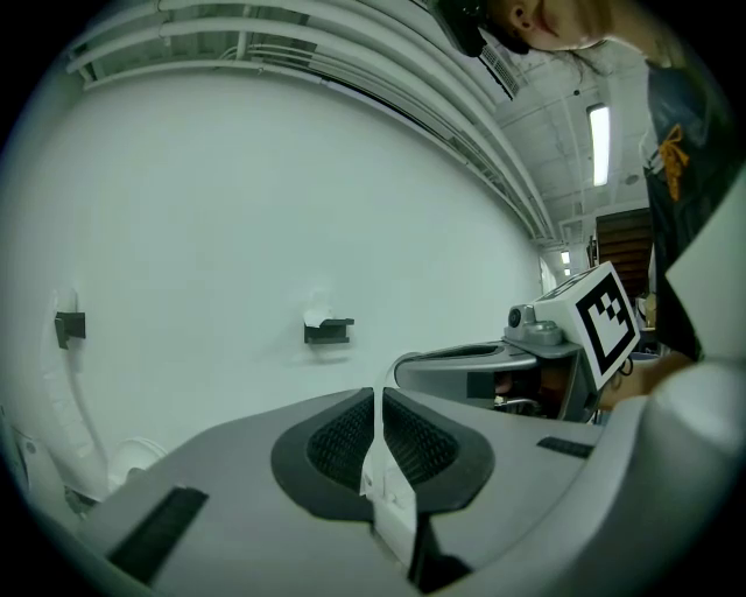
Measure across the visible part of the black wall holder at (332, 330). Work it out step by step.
True size ≈ 17.3 cm
Edges: (304, 332), (346, 331)
Apparent size = sqrt((346 - 304)^2 + (332 - 331)^2) = 42 px
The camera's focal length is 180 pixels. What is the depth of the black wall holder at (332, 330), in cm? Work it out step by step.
Distance = focal length * true size / apparent size = 180 * 17.3 / 42 = 74.1 cm
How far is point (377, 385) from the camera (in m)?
0.817
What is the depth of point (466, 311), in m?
1.279
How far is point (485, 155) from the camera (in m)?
1.348
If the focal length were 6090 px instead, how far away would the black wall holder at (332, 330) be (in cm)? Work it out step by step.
Distance = focal length * true size / apparent size = 6090 * 17.3 / 42 = 2508.5 cm
